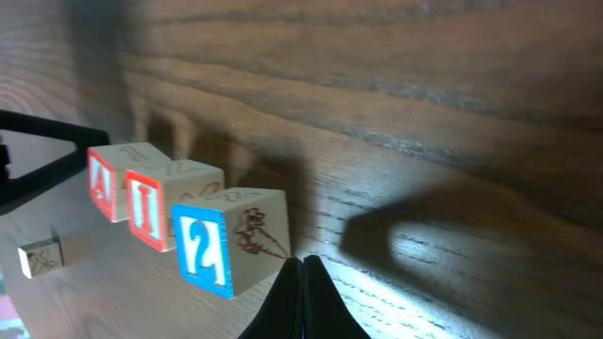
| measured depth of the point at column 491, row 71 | 2.8 in |
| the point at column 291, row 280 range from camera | 3.0 in |
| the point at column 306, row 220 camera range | 4.4 in |
